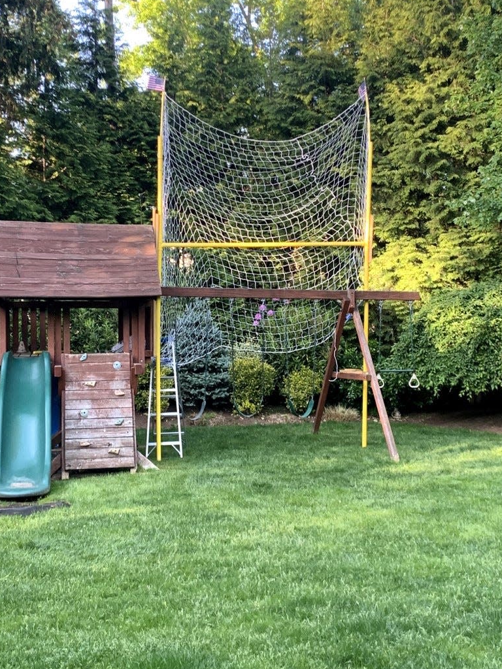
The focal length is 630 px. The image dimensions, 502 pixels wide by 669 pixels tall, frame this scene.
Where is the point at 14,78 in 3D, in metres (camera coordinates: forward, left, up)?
(11.43, 4.31, 4.67)

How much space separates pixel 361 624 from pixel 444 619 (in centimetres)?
39

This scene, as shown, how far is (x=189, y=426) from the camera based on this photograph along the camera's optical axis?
30.7ft

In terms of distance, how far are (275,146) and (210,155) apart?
153 centimetres

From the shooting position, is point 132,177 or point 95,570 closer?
point 95,570

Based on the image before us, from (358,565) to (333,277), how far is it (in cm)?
660

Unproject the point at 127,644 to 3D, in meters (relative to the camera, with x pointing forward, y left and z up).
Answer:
(2.78, 0.52, -1.32)

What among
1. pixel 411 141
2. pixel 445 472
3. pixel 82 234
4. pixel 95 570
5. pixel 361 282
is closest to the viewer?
pixel 95 570

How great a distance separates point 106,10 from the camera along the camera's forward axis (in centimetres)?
1475

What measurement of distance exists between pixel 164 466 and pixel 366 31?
34.1 feet

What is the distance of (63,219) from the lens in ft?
41.4

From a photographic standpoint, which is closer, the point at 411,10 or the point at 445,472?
the point at 445,472

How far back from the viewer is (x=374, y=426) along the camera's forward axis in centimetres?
941

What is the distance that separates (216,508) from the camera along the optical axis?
4972mm

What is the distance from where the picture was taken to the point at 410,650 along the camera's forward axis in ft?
8.79

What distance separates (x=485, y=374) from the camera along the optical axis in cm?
879

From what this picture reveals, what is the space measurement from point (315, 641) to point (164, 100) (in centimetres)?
611

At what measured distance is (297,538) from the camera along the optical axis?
4185 millimetres

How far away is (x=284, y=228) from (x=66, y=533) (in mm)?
7013

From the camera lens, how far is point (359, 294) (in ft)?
23.7

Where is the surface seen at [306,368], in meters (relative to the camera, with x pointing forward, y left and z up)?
(10.42, -0.92, -0.55)

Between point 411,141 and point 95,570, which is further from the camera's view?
point 411,141

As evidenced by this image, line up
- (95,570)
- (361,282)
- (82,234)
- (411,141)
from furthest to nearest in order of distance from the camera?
(411,141)
(361,282)
(82,234)
(95,570)
